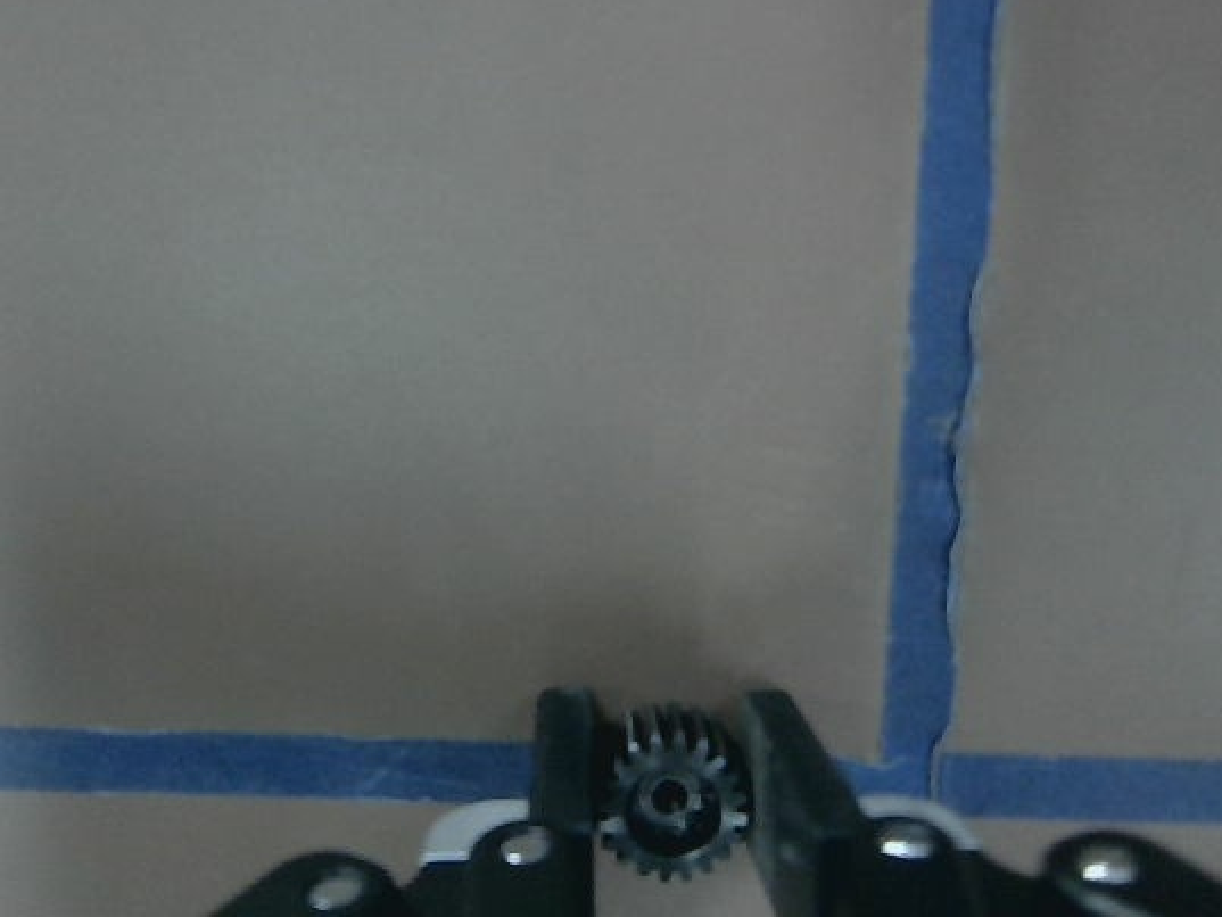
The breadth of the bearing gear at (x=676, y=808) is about 17 millimeters.
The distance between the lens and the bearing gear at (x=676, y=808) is 138 millimeters.
